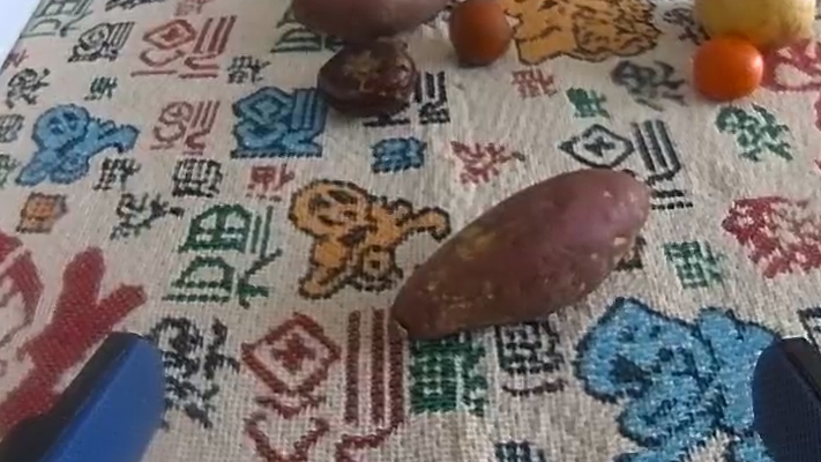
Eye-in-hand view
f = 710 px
Q1. More than 8.8 cm wide: is that true of the sweet potato at <543, 246>? (Y/N)
A1. N

Q2. What's the span of the sweet potato at <543, 246> along its longest direction? No need to be exact.
A2. 9 cm

